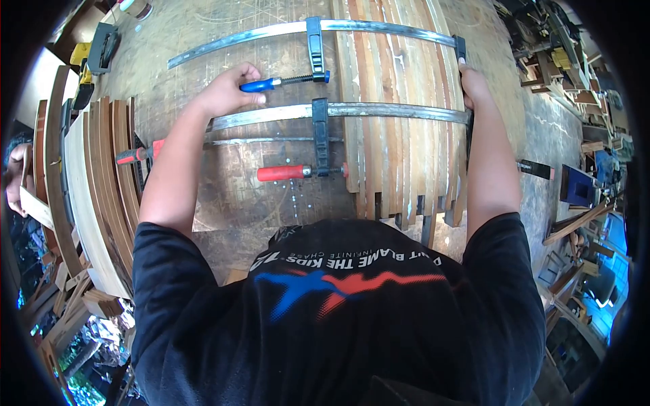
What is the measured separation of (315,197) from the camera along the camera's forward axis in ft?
1.60

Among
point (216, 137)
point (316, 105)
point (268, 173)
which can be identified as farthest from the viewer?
point (216, 137)

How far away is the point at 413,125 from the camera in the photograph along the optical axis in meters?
0.36

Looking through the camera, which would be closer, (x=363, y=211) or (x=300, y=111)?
(x=300, y=111)

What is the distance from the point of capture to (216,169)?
0.46 m

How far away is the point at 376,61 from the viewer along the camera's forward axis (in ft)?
1.05

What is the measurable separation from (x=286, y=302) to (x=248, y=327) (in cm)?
5.0

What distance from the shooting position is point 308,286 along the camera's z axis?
225 millimetres

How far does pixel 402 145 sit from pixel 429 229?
202mm

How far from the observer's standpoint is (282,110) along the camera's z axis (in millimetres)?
342

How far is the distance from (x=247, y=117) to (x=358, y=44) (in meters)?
0.26

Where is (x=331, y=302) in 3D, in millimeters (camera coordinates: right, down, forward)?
(12, 99, 208)

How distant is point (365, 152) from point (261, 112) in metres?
0.21

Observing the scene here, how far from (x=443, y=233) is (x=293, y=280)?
5.428ft

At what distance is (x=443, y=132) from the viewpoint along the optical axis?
1.175ft

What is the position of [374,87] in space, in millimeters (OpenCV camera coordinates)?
(103, -231, 336)

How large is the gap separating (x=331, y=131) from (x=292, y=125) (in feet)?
0.30

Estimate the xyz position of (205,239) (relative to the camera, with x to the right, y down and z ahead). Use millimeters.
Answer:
(-884, 229, 1433)

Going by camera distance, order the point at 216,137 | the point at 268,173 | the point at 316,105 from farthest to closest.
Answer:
the point at 216,137, the point at 268,173, the point at 316,105

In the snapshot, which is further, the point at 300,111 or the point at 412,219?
the point at 412,219

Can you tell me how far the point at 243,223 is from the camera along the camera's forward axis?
0.51 meters

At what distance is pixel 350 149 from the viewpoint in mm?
372
